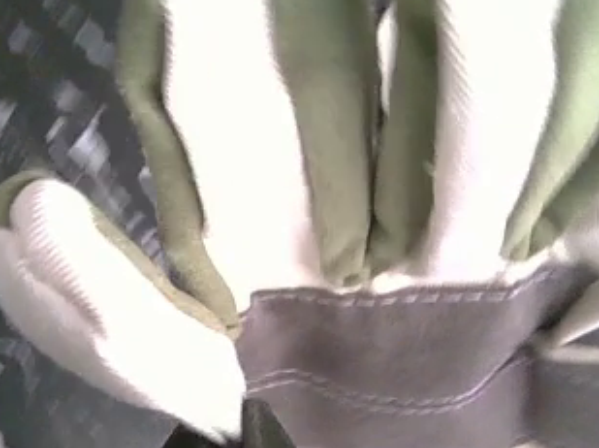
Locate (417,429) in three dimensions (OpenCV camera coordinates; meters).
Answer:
(0.029, 0.051, 0.187)

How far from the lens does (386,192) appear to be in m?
0.154

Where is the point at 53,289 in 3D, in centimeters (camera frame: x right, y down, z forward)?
(-3.9, 1.0, 11.6)

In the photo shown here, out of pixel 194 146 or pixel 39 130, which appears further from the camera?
pixel 39 130

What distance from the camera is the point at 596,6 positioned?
0.381 ft

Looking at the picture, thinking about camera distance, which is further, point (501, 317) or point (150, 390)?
point (501, 317)

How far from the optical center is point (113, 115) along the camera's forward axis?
40.2 cm

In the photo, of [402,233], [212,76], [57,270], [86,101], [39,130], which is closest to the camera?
[57,270]

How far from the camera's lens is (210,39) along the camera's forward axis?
0.134 meters

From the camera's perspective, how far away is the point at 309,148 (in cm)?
14.8

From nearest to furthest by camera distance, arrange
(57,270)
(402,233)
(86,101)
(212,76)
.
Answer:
(57,270)
(212,76)
(402,233)
(86,101)

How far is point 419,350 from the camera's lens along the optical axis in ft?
0.575

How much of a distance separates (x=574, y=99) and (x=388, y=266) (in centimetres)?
5.2

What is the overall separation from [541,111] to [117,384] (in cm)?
8.3

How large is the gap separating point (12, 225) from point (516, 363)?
0.131 metres

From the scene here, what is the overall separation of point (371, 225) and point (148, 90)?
54 mm

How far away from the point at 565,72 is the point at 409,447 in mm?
104

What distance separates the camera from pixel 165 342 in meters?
0.127

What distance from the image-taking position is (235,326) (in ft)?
0.497

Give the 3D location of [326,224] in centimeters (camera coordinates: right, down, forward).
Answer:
(0.5, 0.0, 15.4)

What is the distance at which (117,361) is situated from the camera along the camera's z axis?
12.3 cm

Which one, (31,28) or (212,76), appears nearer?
(212,76)
